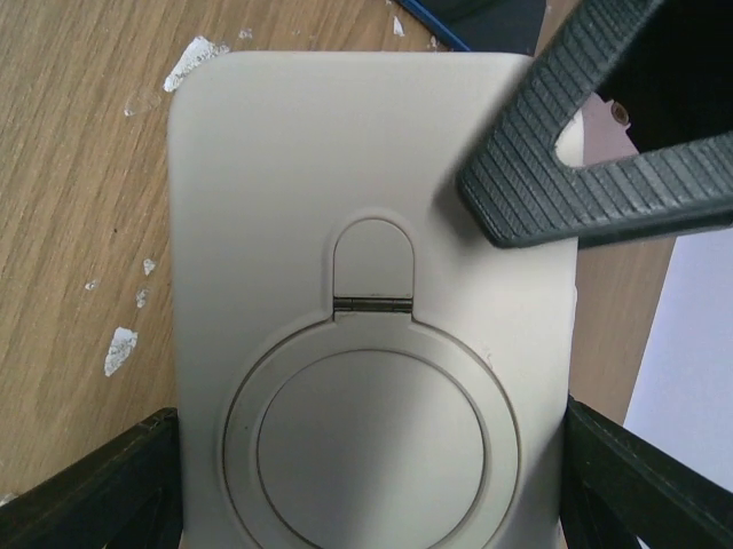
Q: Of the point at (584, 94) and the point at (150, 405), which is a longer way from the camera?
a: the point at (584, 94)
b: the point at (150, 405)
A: b
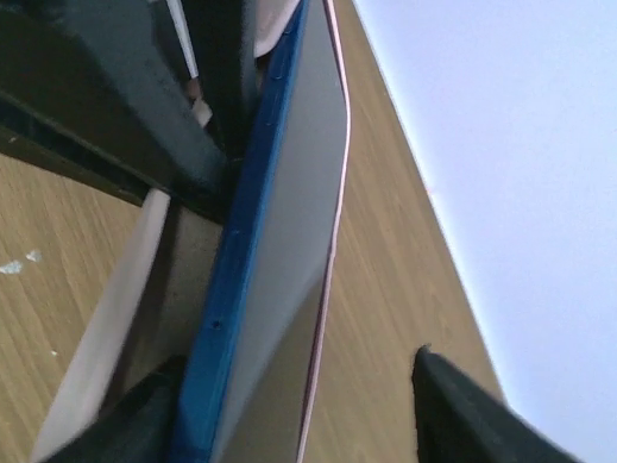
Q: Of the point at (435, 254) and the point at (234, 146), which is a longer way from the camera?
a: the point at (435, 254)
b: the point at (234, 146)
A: a
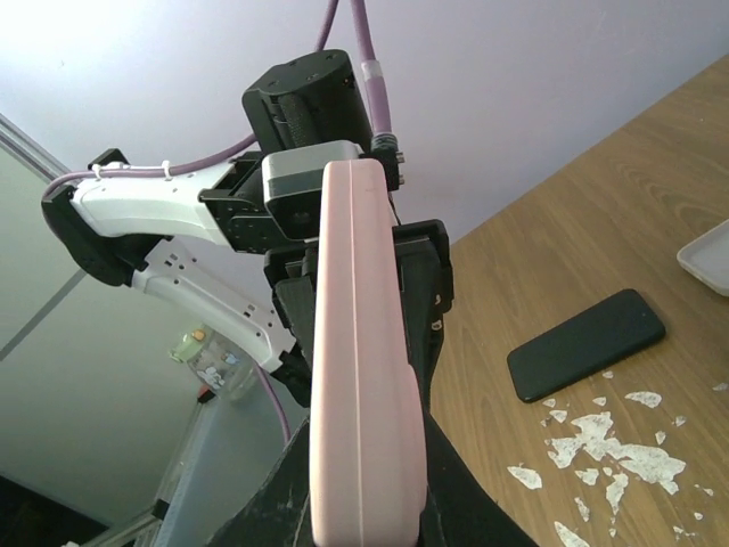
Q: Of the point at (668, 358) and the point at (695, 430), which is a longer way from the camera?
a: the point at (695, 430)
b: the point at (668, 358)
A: b
